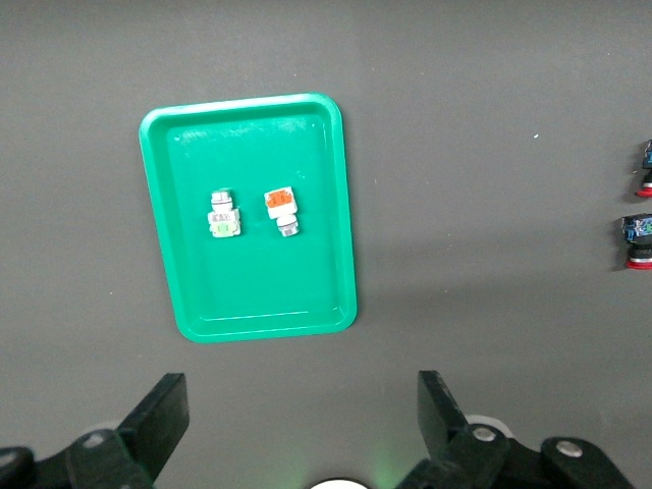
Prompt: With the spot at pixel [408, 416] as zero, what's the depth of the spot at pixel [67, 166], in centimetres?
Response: Approximately -10.2 cm.

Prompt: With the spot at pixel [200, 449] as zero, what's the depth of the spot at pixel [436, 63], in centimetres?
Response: Approximately -14.8 cm.

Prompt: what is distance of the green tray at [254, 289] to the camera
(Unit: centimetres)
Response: Approximately 58.7 cm.

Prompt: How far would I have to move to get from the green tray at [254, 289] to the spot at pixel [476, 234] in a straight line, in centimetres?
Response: Approximately 33.4 cm.

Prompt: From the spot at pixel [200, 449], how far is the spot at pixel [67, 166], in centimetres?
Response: Approximately 49.0 cm.

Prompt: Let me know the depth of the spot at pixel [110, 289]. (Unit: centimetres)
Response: Approximately 58.8 cm.

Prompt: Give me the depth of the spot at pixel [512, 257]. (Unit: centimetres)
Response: Approximately 57.9 cm.

